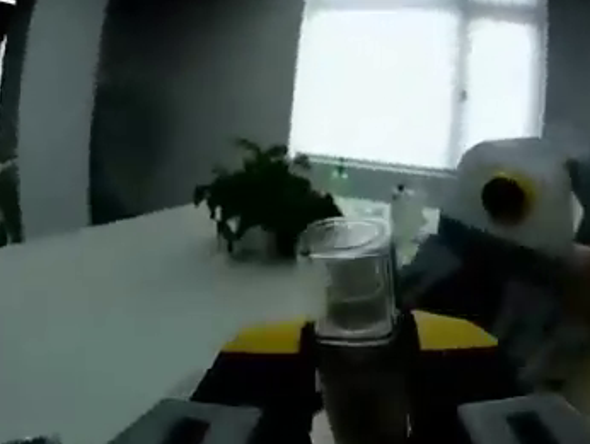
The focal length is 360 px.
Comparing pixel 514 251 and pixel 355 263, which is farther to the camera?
pixel 514 251

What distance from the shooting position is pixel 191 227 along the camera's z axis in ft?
4.417

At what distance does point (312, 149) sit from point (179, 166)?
128.4 centimetres

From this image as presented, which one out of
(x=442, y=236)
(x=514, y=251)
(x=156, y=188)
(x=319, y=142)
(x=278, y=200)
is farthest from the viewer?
(x=156, y=188)

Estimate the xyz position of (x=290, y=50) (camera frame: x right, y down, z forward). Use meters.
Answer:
(-0.061, -1.275, 2.507)

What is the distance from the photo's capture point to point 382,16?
219.6 centimetres

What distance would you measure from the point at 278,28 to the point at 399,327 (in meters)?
2.833

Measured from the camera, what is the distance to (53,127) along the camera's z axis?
2.373 meters

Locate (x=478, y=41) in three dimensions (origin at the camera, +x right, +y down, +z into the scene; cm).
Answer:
(122.0, -118.5, 197.8)

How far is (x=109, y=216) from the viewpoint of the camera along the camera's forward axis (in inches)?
144.11

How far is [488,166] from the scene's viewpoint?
0.518 feet

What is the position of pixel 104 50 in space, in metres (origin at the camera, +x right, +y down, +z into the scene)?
(-2.111, -1.661, 3.157)

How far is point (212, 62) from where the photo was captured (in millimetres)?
2791

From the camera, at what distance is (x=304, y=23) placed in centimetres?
242.8

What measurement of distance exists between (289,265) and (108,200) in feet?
10.759

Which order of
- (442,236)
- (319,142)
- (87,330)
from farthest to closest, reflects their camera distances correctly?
(319,142)
(87,330)
(442,236)

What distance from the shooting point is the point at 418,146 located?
2.333m

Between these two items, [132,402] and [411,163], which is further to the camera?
[411,163]

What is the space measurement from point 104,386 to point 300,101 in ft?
7.937

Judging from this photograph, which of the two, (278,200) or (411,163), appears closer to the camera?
(278,200)

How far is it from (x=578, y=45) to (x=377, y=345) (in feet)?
8.733

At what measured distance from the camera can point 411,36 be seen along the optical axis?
215.5 cm

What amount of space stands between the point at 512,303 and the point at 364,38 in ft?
8.346
